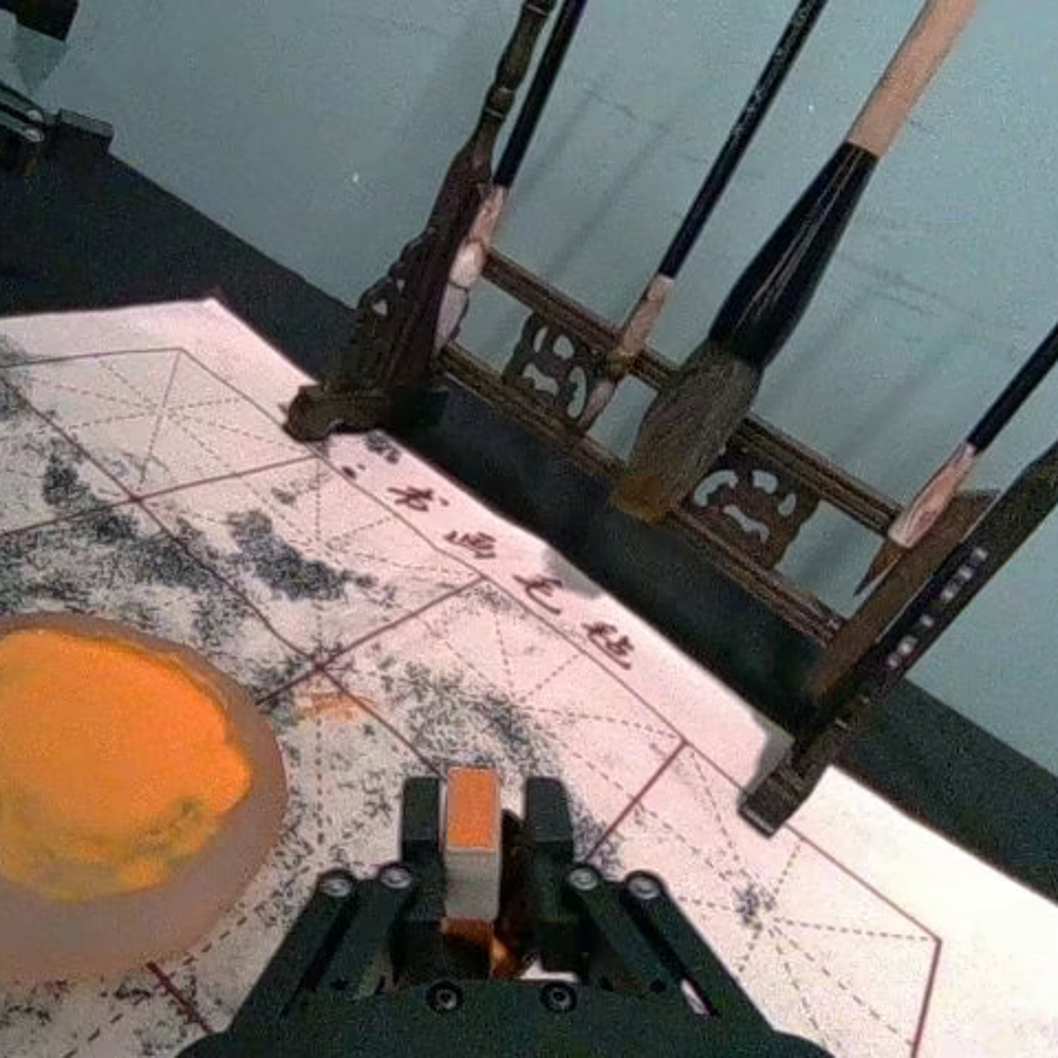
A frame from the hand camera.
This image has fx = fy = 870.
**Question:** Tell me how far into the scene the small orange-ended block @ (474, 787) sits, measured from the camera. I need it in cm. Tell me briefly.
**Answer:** The small orange-ended block @ (474, 787) lies at roughly 15.1 cm from the camera.

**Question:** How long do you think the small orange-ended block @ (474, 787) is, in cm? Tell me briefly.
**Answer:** The maximum extent of the small orange-ended block @ (474, 787) is roughly 2.5 cm.

